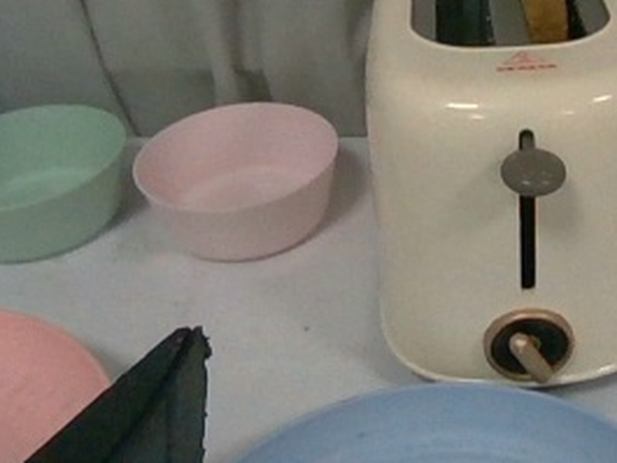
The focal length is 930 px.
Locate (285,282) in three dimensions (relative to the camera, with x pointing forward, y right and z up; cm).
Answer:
(52.7, -1.1, -2.7)

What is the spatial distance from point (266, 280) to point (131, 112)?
18.8 cm

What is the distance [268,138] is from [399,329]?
8.21 inches

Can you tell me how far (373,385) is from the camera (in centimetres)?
45.7

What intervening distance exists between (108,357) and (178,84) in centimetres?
20.4

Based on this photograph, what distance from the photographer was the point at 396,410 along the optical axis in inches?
16.04

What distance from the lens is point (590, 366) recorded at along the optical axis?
0.410m

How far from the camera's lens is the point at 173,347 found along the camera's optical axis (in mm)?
98

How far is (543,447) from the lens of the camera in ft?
1.281

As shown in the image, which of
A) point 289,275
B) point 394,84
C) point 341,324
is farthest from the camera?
point 289,275

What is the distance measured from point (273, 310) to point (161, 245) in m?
0.096

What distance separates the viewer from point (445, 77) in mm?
362

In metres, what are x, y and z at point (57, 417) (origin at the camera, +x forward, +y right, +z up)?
(0.441, -0.107, -0.080)

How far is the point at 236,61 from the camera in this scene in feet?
1.956

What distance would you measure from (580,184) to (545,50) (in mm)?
59

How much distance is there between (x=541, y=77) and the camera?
0.352m

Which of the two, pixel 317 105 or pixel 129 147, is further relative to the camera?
pixel 129 147

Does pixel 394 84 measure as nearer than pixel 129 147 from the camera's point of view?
Yes

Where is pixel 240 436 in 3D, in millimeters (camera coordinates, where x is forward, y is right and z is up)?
(444, -29, -92)

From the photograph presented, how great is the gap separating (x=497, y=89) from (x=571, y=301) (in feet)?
0.329

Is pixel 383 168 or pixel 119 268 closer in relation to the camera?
pixel 383 168

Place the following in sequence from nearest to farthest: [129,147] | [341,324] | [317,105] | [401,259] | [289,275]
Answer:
[401,259], [341,324], [289,275], [317,105], [129,147]

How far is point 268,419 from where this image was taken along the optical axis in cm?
44.9
